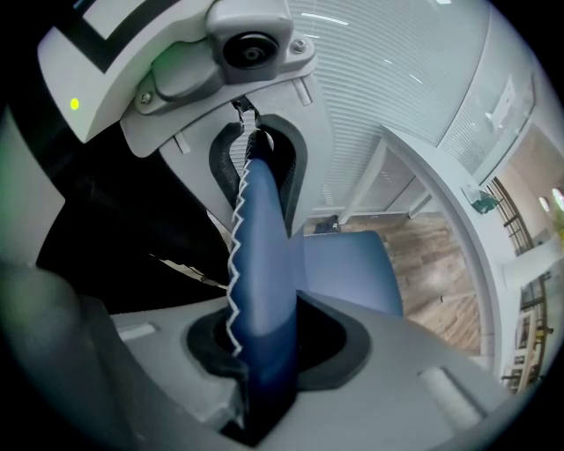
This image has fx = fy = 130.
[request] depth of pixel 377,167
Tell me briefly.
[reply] By my estimate, pixel 377,167 is 614 millimetres from the camera.
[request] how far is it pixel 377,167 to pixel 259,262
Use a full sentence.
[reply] In the real scene, pixel 377,167 and pixel 259,262 are separated by 834 millimetres, point to point.
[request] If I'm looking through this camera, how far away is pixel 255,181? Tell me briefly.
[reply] Pixel 255,181 has a depth from the camera of 93 millimetres.
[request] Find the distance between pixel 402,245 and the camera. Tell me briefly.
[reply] Measured from the camera, pixel 402,245 is 1043 millimetres away.
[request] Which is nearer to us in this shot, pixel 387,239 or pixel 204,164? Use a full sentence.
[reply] The nearer to the camera, of pixel 387,239 and pixel 204,164, is pixel 204,164.
